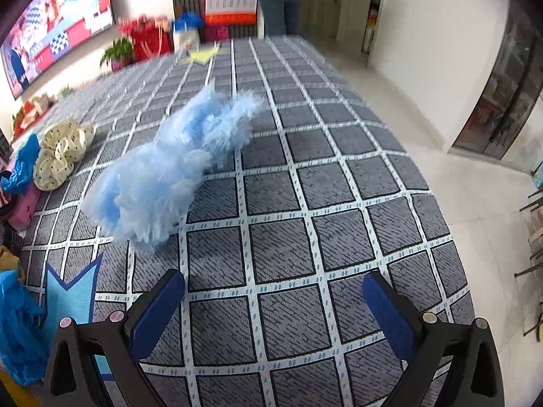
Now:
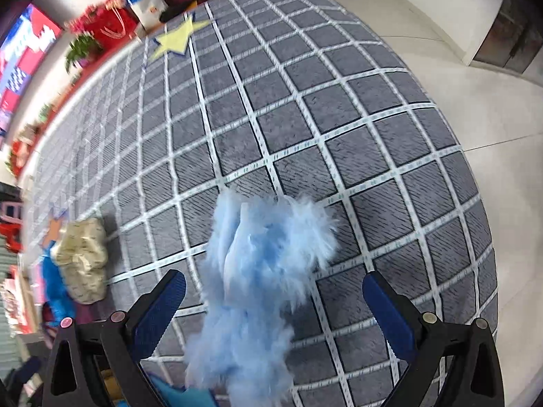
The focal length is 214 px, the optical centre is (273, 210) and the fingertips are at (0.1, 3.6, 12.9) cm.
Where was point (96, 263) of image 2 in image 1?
[72, 157]
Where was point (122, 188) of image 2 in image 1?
[123, 117]
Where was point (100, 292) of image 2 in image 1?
[58, 182]
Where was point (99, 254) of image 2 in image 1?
[77, 152]
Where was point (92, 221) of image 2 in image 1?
[89, 127]
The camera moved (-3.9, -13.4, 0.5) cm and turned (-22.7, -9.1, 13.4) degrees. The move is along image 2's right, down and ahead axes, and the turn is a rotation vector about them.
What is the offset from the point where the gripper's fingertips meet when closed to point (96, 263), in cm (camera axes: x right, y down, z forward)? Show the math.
Same point in image 1: (72, 157)
Lens distortion: too large to triangulate
Estimated depth: about 17.1 cm
Right of the camera: about -19.5 cm
Down from the camera: about 5.8 cm
Offset = (right, down, depth) - fingertips = (-19.5, 5.8, 17.1) - (0.1, 3.6, 12.9) = (-19.6, 2.2, 4.2) cm
Between the fingers? no
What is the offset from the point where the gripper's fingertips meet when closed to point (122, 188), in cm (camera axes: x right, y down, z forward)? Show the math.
Same point in image 1: (123, 117)
Lens distortion: too large to triangulate
Estimated depth: about 18.7 cm
Right of the camera: about -16.2 cm
Down from the camera: about -2.3 cm
Offset = (right, down, depth) - fingertips = (-16.2, -2.3, 18.7) - (0.1, 3.6, 12.9) = (-16.3, -5.9, 5.8) cm
Between the fingers? no
